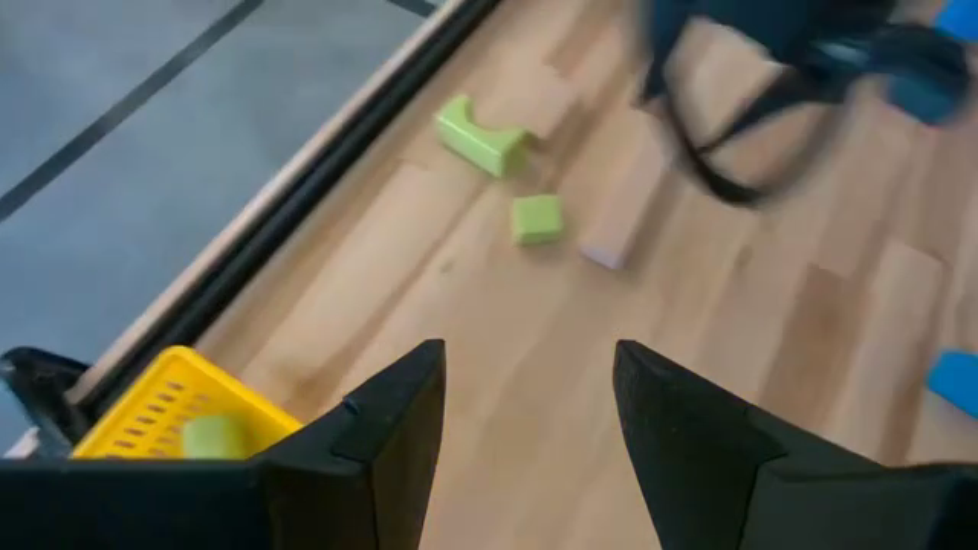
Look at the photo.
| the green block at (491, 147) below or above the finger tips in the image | above |
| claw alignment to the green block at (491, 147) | 0.012 meters left, then 0.024 meters up |
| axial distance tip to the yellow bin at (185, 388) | 0.136 meters |
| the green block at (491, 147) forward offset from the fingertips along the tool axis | 0.266 meters |
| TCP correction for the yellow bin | 0.179 meters left, then 0.093 meters down |
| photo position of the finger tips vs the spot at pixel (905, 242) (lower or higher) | lower |
